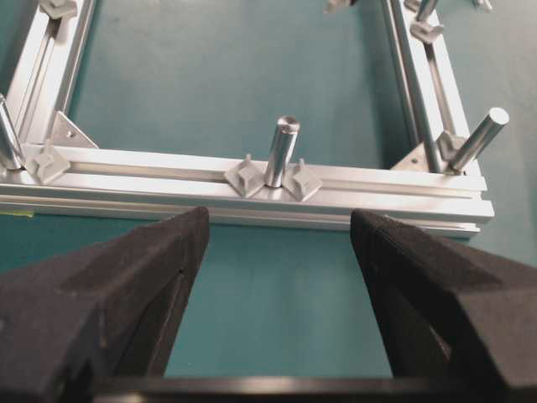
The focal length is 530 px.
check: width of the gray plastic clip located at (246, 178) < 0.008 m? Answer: no
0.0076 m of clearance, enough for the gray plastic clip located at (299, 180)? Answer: no
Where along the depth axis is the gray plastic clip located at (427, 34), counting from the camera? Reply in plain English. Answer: The camera is 0.413 m from the gray plastic clip located at (427, 34).
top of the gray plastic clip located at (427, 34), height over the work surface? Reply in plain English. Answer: It reaches 0.037 m.
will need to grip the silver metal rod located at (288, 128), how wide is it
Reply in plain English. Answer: The silver metal rod located at (288, 128): about 0.012 m.
